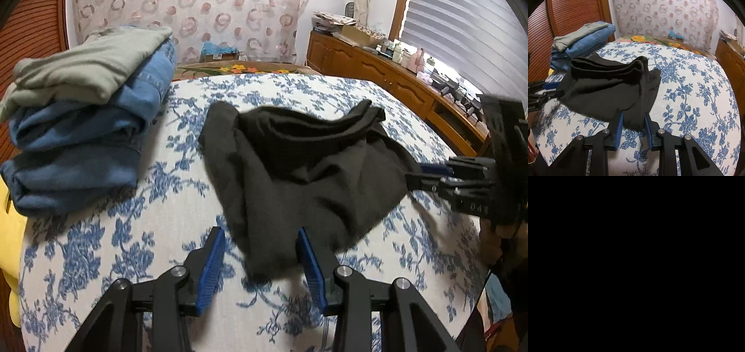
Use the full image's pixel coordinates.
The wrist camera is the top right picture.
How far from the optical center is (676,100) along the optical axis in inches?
5.62

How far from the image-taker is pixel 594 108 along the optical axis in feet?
0.431

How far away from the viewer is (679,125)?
0.113 meters

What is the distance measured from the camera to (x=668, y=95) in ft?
0.494

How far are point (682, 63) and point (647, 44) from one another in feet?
0.523

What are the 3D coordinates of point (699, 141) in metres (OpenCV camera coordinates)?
(0.096, 0.078, 0.089)

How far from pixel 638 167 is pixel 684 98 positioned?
0.435 ft

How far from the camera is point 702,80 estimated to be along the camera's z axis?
17.0 centimetres

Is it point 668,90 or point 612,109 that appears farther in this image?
point 668,90

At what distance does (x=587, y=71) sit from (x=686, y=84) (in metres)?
0.205

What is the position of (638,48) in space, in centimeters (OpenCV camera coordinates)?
(0.6, -13.4, 28.3)

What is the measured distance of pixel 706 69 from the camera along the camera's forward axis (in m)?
0.198

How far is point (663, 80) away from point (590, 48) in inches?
11.13

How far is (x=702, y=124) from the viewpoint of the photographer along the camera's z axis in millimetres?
106

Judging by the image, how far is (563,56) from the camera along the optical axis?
209mm

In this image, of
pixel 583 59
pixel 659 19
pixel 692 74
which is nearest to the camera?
pixel 583 59

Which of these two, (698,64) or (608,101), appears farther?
(698,64)
